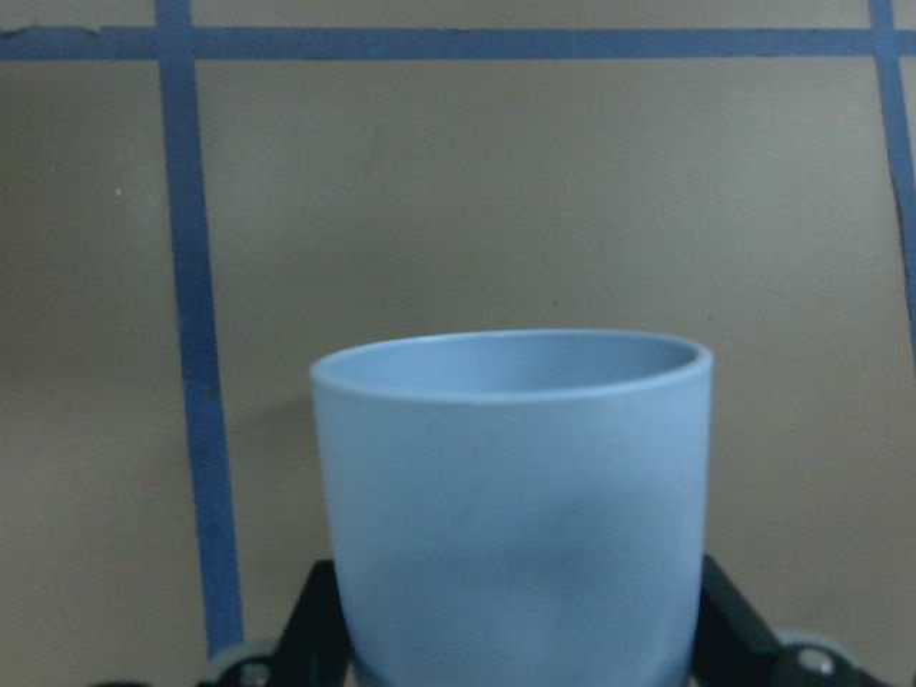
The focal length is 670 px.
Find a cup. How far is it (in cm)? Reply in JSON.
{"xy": [513, 475], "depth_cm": 11.7}
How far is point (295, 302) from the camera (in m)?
0.197
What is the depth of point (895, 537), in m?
0.233
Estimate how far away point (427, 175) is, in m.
0.207
